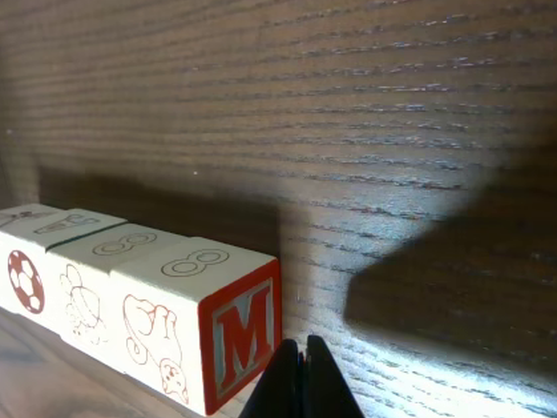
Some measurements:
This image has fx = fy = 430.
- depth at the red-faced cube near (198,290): 3.7 inches
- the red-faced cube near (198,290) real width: 1.5 inches
